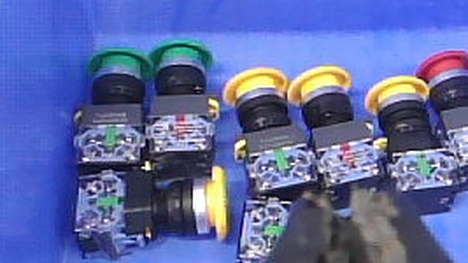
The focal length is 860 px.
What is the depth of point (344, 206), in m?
0.457
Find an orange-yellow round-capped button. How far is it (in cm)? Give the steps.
Location: (319, 78)
Endpoints: (288, 92), (348, 72)
Size in the image = √((348 − 288)² + (92 − 72)²) = 63 px
True size ≈ 3.6 cm
Depth = focal length × true size / size in the image = 860 × 3.6 / 63 = 49.1 cm
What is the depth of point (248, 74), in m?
0.487
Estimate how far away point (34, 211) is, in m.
0.393
